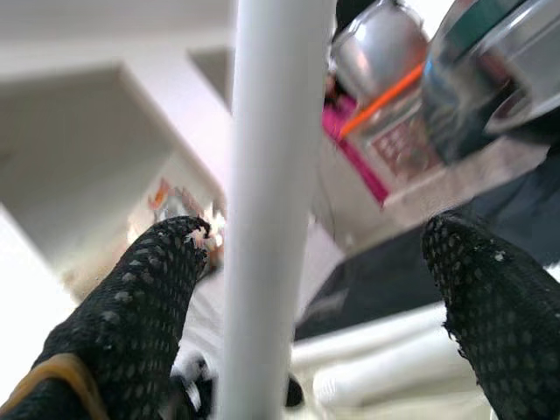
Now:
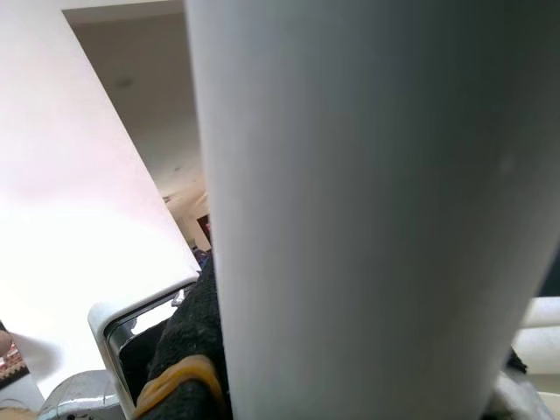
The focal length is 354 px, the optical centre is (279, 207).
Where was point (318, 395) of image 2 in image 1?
out of view
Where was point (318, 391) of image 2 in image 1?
out of view
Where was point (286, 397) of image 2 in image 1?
out of view
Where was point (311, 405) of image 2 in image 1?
out of view
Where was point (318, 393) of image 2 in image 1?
out of view
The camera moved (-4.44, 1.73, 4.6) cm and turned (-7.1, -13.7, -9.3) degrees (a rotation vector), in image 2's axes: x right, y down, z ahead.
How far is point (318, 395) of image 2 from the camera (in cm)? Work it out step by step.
Same point in image 1: out of view, so can't triangulate
Depth by eye: about 6.4 cm
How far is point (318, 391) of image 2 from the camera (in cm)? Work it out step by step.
Same point in image 1: out of view, so can't triangulate
Depth by eye: about 6.3 cm
